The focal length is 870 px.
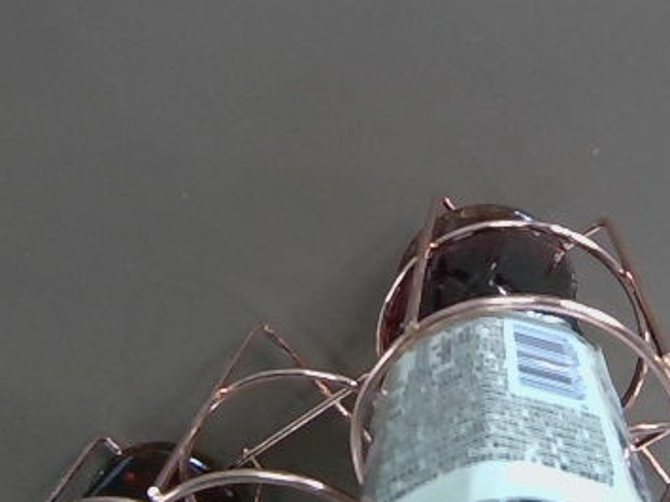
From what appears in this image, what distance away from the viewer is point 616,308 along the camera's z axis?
1.109 feet

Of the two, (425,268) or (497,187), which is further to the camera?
(497,187)

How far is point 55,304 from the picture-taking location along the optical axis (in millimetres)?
361

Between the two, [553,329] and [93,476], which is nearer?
[553,329]

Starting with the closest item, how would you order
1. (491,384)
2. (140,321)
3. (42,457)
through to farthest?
(491,384), (140,321), (42,457)

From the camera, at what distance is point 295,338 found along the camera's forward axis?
1.171 ft

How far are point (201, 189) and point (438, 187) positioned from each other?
0.296 feet

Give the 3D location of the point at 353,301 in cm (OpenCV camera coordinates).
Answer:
(0.8, 2.0, 34.9)

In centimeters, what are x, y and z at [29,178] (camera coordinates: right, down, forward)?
(-11.4, -2.7, 34.4)

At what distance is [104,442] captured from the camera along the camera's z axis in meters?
0.38

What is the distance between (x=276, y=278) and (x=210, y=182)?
45mm

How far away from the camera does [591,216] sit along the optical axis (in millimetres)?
327

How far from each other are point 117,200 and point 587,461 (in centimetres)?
22.2

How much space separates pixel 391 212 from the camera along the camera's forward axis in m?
0.33

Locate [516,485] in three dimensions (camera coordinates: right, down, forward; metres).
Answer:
(0.035, 0.046, 0.169)

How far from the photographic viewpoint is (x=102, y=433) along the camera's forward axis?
1.247ft

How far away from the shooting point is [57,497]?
39.3 centimetres

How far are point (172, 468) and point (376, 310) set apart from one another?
0.335 feet

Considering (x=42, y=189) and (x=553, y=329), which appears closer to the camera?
(x=553, y=329)

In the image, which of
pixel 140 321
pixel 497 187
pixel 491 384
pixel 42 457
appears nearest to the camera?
pixel 491 384

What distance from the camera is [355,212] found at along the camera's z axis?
1.101 ft

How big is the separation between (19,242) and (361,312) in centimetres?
13.4

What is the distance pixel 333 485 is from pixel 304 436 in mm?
26
